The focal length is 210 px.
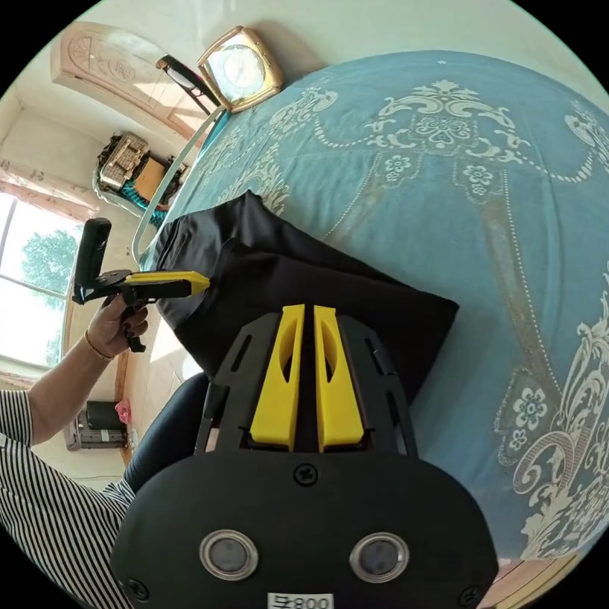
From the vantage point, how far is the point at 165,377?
1904 millimetres

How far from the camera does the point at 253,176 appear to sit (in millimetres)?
528

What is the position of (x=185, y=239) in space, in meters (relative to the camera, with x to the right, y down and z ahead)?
(-0.380, -0.211, 0.589)

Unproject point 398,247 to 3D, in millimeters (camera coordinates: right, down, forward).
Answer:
(127, -78, 260)

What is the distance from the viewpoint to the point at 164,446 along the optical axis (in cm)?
33.4

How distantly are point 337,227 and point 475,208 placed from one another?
213mm

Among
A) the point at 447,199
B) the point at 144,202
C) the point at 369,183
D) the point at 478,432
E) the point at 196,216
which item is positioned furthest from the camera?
the point at 144,202

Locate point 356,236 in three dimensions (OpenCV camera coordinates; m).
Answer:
(0.079, -0.104, 0.301)

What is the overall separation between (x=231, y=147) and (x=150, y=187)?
2.22 m

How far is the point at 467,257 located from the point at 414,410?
0.19m

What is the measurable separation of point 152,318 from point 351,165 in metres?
3.11

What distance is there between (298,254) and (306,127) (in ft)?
1.46

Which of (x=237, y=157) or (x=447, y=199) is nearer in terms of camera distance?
(x=447, y=199)

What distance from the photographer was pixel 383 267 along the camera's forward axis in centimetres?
26.6

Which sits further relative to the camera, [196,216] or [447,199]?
[196,216]

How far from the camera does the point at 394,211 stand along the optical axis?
0.904ft

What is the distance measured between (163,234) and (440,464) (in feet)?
3.10

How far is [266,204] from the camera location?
451 millimetres

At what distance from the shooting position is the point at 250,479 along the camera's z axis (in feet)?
0.14

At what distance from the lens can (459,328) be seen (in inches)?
7.67

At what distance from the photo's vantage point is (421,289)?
9.09 inches

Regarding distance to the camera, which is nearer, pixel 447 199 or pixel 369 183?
pixel 447 199

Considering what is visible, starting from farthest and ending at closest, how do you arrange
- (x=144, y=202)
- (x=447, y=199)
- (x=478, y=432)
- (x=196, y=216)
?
1. (x=144, y=202)
2. (x=196, y=216)
3. (x=447, y=199)
4. (x=478, y=432)
